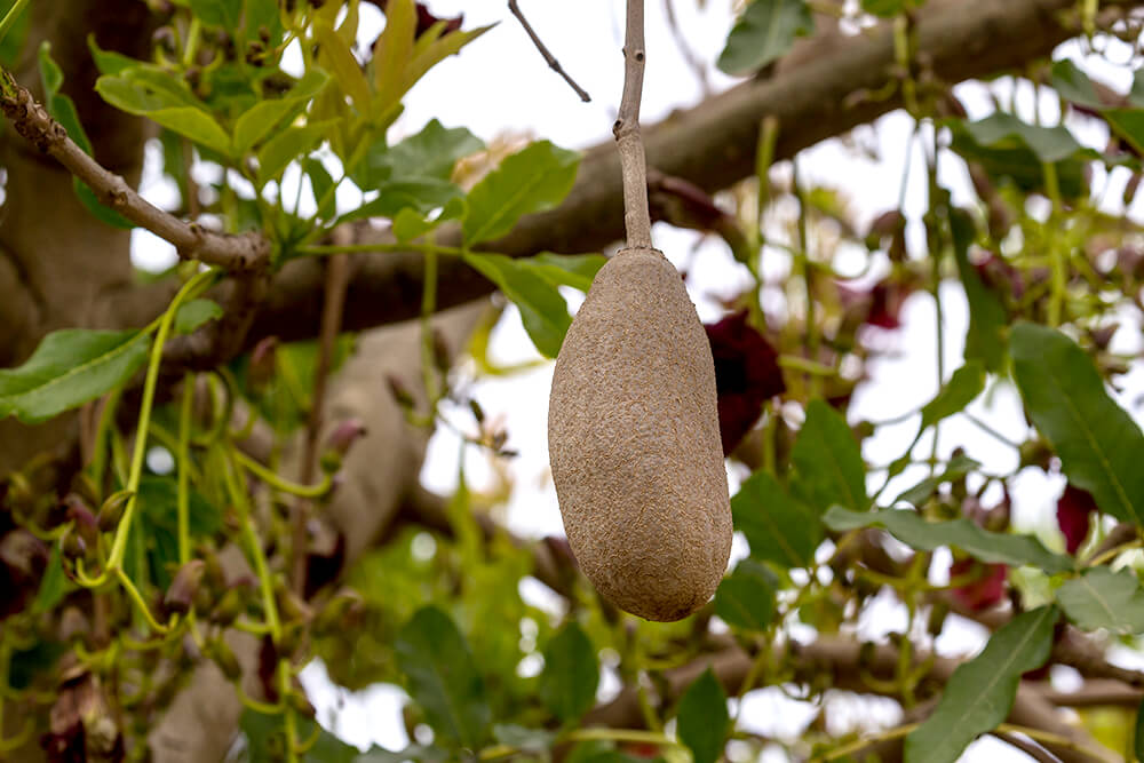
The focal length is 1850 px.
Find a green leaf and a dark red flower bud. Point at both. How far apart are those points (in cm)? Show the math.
Green leaf: at (953, 538), depth ~ 155.5 cm
Dark red flower bud: at (741, 375), depth ~ 173.4 cm
Difference across the image ~ 21.2 cm
Depth difference = 173.4 - 155.5 = 17.9 cm
Distance = sqrt(difference across the image**2 + depth difference**2) = sqrt(21.2**2 + 17.9**2) = 27.7 cm
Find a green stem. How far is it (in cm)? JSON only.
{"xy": [147, 405], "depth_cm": 160.7}
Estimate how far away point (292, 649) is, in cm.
172.1
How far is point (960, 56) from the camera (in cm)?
213.4
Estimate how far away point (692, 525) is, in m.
1.12
